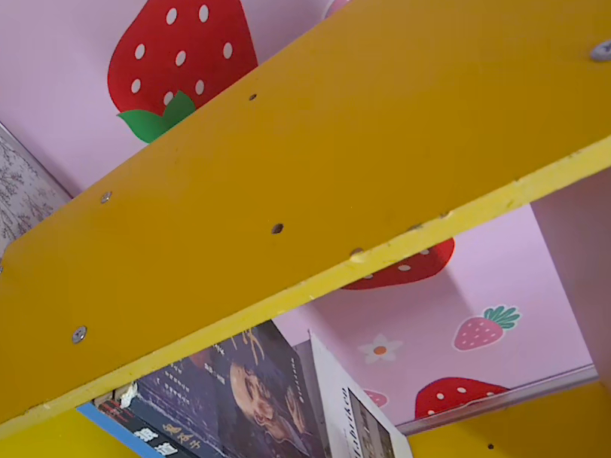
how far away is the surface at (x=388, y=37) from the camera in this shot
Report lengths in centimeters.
30.4 centimeters
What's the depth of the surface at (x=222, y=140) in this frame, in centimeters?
32.6 centimeters
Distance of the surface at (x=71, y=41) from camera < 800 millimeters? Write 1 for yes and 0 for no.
1
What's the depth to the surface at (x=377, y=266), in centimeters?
21.7 centimeters
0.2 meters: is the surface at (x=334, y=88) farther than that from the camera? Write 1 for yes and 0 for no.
1
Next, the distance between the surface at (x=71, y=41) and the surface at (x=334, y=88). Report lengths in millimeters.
340 millimeters
